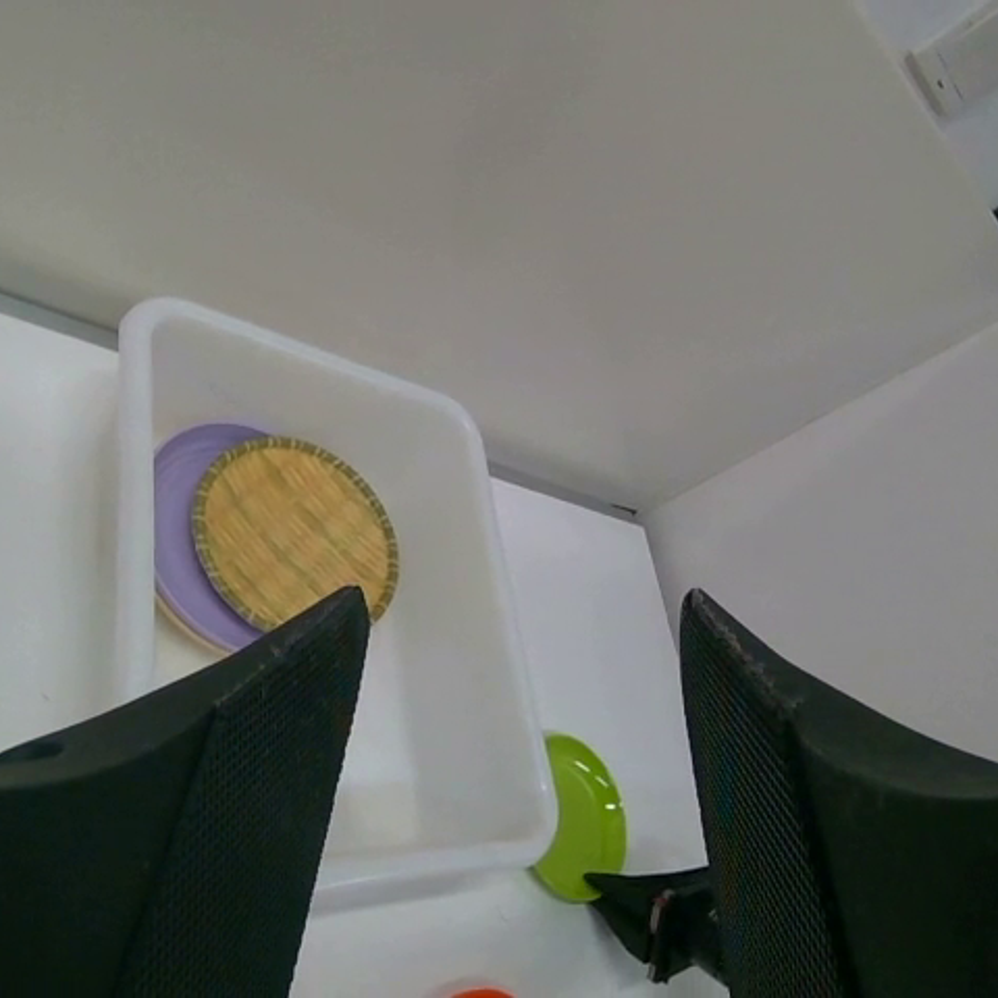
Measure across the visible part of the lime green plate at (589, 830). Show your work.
Actual size ≈ 14.4 cm
Opposite edges: (575, 901), (590, 748)
Size in the image = √((590 - 575)² + (901 - 748)²) = 154 px
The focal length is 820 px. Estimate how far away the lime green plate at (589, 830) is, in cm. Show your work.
Depth = focal length × actual size / size in the image = 820 × 14.4 / 154 = 76.7 cm
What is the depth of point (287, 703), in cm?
10.3
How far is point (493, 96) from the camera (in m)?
0.548
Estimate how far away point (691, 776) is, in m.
0.963
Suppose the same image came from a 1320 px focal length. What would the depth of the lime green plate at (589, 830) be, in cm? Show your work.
Depth = focal length × actual size / size in the image = 1320 × 14.4 / 154 = 123.4 cm
